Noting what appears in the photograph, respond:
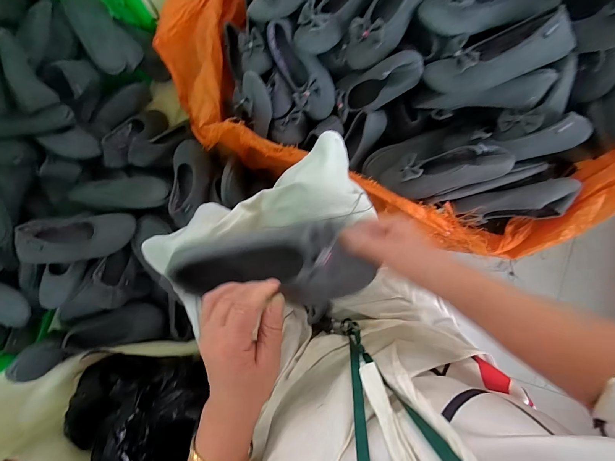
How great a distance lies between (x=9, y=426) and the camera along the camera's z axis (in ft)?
2.545

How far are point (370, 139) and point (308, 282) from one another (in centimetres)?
47.7

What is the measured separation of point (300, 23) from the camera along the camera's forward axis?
63.0 cm

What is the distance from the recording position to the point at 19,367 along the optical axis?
607 millimetres

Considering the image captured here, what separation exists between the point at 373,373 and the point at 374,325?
15.2 centimetres

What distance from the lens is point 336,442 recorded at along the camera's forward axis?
0.756 ft

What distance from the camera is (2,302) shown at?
68.9 centimetres

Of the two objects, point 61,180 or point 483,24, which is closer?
point 483,24

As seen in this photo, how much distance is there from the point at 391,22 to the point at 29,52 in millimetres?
858

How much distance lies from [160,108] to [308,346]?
83.4 cm

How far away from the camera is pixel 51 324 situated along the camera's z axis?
80.1cm

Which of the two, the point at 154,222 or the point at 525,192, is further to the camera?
the point at 154,222

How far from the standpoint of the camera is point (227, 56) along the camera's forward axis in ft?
2.517

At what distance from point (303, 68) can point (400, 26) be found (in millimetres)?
231

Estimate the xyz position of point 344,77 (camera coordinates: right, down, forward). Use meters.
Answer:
(0.085, -0.351, 0.668)

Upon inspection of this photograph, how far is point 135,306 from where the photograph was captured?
747mm

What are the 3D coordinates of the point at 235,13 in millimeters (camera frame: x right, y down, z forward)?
(-206, -620, 830)

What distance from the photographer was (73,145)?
70.4 cm

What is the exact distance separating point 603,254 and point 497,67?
0.952 metres

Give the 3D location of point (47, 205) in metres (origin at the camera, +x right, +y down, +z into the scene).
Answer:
(-0.663, -0.062, 0.737)

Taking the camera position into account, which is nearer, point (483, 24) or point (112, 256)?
point (483, 24)
